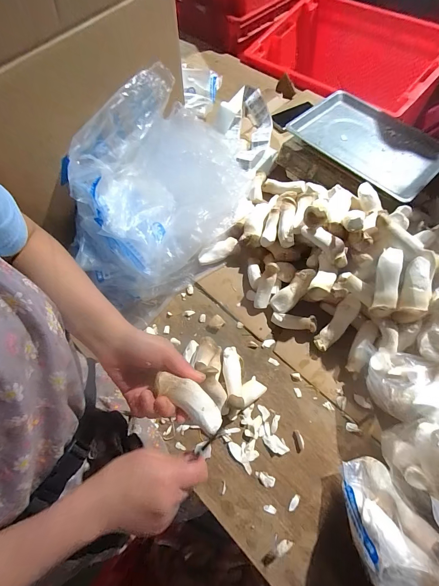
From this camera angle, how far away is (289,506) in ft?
1.442

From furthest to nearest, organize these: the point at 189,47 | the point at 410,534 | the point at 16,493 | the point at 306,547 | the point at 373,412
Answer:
the point at 189,47, the point at 373,412, the point at 306,547, the point at 410,534, the point at 16,493

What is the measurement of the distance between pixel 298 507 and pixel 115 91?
29.58 inches

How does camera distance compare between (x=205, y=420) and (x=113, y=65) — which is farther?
(x=113, y=65)

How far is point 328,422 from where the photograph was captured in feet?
1.628

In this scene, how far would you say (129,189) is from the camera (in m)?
0.541

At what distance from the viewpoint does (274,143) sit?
84.8cm

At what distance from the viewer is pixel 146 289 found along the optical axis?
0.560m

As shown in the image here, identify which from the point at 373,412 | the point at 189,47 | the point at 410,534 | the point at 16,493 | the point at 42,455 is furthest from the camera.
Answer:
the point at 189,47

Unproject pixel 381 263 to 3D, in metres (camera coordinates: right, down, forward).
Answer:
(0.279, -0.050, 0.480)

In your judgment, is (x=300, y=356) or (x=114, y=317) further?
(x=300, y=356)

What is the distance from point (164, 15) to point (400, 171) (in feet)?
2.023

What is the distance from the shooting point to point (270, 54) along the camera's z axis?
1.075 metres

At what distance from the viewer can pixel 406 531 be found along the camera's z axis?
35.6 cm

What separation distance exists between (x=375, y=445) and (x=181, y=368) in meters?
0.390

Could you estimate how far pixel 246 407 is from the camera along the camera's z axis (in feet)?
1.621

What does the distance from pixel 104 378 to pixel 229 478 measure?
0.262 metres

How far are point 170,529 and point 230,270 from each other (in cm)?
95.5

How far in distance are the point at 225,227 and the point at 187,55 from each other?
33.16 inches

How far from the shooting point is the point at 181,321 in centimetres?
57.4

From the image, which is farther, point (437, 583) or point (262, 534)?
point (262, 534)

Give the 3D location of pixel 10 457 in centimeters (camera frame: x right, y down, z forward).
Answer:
(-18.3, 14.4, 24.5)

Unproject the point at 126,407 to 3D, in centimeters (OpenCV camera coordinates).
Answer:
(-14.5, 17.8, 43.4)
